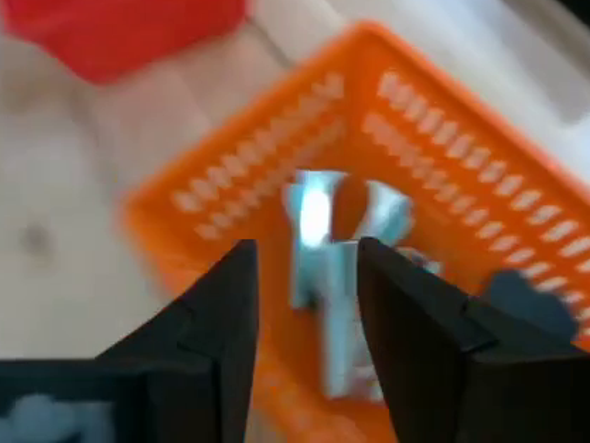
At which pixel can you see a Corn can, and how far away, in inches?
Not visible
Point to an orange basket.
(488,203)
